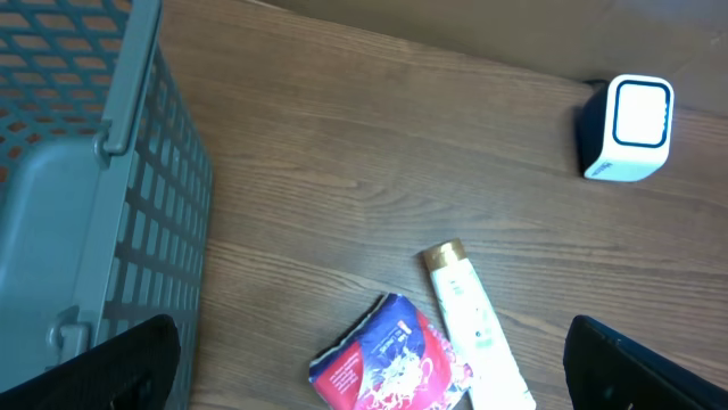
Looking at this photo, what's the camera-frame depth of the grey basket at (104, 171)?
Roughly 208 mm from the viewpoint.
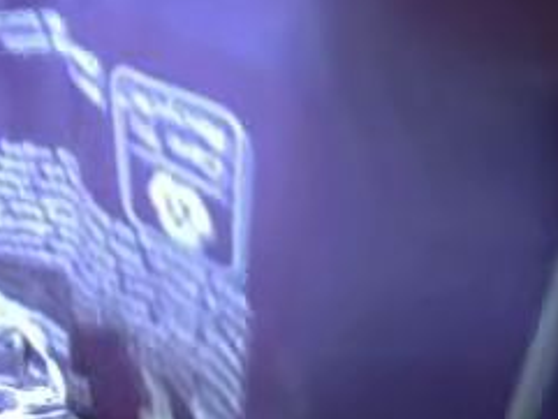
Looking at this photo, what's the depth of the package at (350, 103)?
Roughly 54 mm from the viewpoint.
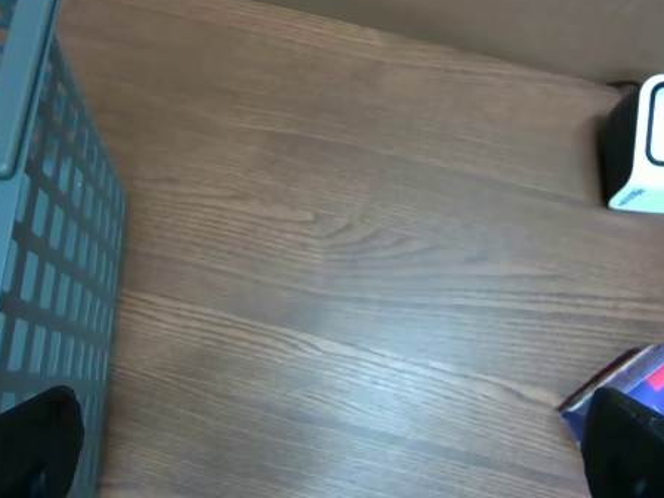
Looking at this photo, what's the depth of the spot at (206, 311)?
Roughly 466 mm from the viewpoint.
